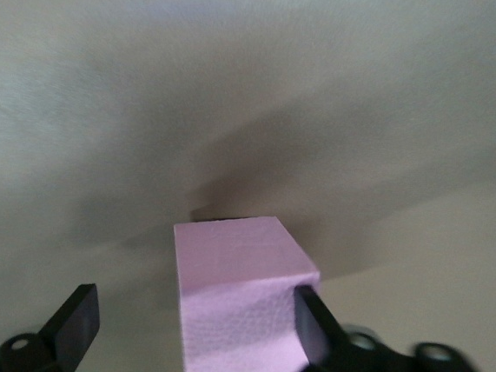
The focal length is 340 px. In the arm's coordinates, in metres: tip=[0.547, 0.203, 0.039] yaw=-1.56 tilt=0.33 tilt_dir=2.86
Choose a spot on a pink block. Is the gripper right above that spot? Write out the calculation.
Pink block: pixel (240, 295)
Where the gripper would land: (198, 287)
Gap right in the image ≈ 0.021 m
Gap up in the image ≈ 0.016 m (as if seen from straight overhead; perspective puts the point's pixel below the landing spot)
Image right, in the arm's axes = (cos(yaw), sin(yaw)) = (cos(-1.56), sin(-1.56)) = (0.011, -1.000)
Image up, in the arm's axes = (-sin(yaw), cos(yaw)) = (1.000, 0.011)
Move = gap right * image right + gap up * image up = 0.021 * (0.011, -1.000) + 0.016 * (1.000, 0.011) = (0.016, -0.021) m
Goal = tip + move = (0.547, 0.203) + (0.016, -0.021) = (0.563, 0.182) m
Length of the move = sqrt(0.016^2 + (-0.021)^2) = 0.026 m
Lined up (within 0.02 m)? 0.026 >= 0.02, so no
